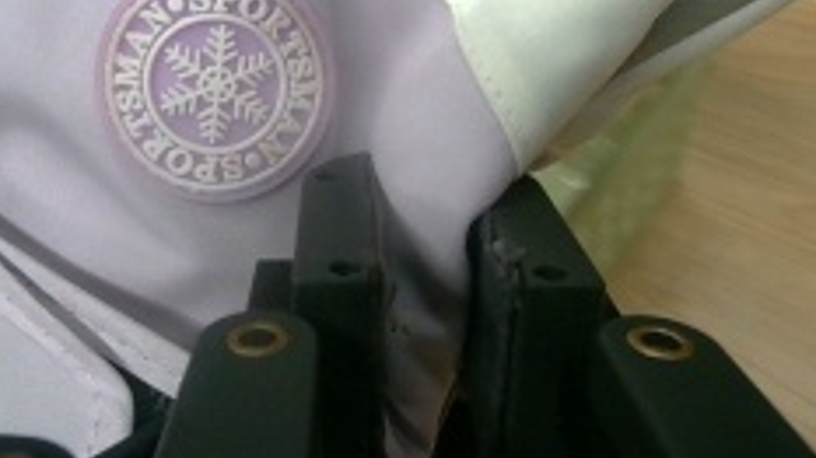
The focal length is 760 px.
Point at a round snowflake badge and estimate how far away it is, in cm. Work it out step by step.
Position in the image: (211, 57)
Opposite edges: (106, 83), (323, 83)
Span in the image = 323 - 106 = 217 px
True span ~ 2.6 cm
Distance from the camera = focal length * true span / span in the image = 760 * 2.6 / 217 = 9.1 cm
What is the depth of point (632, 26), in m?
0.088
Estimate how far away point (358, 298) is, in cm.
7.5
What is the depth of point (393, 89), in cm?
9.3
